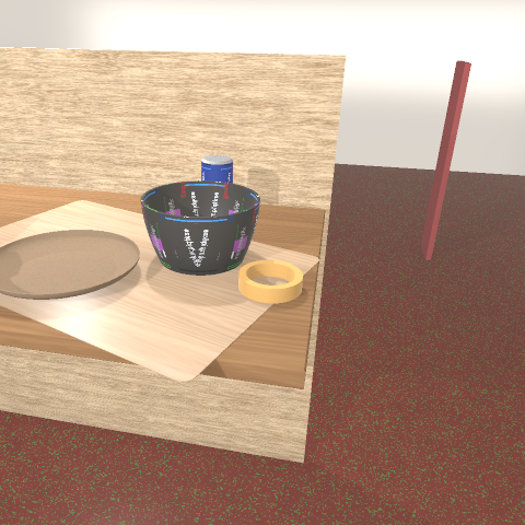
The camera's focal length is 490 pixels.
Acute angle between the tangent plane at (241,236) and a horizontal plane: 78°
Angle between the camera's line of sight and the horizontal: 25°
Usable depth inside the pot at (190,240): 4 inches
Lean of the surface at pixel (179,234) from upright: 9°
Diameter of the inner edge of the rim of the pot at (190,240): 7 inches
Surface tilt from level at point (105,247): 22°
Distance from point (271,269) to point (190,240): 6 inches
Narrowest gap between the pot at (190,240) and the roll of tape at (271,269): 1 inch
